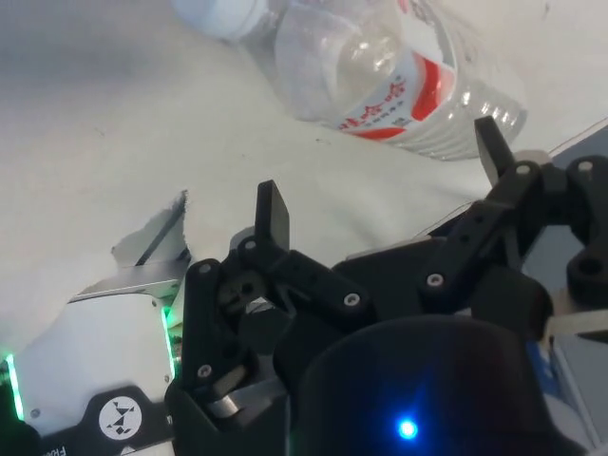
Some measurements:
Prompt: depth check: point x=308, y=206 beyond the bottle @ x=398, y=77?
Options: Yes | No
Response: Yes

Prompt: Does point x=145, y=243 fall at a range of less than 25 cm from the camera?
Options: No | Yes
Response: No

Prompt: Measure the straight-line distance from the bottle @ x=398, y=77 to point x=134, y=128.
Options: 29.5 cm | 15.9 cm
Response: 15.9 cm

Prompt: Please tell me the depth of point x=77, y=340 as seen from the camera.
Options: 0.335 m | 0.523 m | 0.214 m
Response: 0.523 m

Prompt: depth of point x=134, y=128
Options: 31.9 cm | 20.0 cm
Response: 31.9 cm

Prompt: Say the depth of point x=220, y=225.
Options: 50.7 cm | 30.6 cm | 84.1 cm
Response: 50.7 cm

